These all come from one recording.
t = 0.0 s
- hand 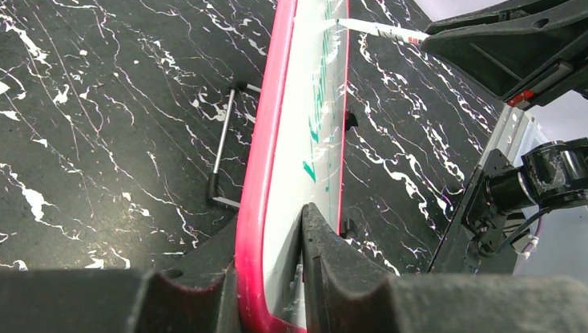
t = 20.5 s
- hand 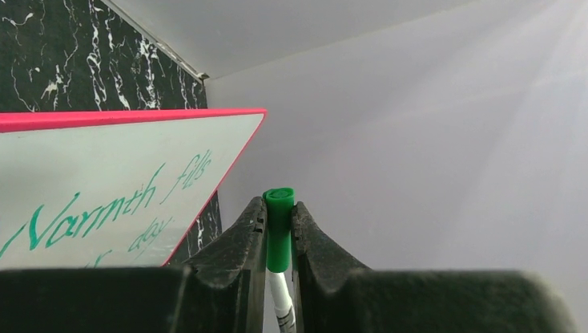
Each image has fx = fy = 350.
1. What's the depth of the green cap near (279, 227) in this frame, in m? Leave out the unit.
0.14
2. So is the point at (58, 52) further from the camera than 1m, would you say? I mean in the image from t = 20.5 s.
No
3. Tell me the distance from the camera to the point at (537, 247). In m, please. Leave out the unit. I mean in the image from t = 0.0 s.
0.58
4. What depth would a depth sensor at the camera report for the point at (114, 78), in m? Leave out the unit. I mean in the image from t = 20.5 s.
0.57
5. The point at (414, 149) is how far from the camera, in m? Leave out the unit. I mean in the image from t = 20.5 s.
0.77
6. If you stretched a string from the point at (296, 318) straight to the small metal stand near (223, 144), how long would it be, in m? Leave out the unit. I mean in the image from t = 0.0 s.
0.27
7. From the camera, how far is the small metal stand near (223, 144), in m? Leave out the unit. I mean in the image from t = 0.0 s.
0.37
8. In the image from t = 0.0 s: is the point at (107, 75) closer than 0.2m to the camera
No
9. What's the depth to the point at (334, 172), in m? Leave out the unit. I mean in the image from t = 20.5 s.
0.81
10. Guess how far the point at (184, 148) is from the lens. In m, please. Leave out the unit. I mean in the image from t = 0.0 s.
0.34
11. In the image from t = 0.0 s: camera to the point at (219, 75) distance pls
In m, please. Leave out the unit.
0.40
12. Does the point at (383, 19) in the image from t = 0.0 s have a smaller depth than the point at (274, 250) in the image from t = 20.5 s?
No
